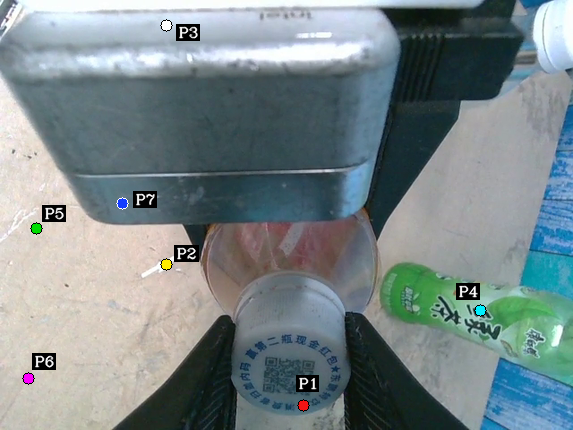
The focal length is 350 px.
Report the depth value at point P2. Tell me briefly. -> About 11.1 inches from the camera.
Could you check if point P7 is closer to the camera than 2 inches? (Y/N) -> N
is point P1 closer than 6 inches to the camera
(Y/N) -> Y
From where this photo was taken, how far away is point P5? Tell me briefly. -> 9.3 inches, roughly.
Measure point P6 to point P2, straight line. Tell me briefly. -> I'd say 4.6 inches.
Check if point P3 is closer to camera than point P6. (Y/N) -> Y
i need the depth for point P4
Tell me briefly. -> It's 12.2 inches away.
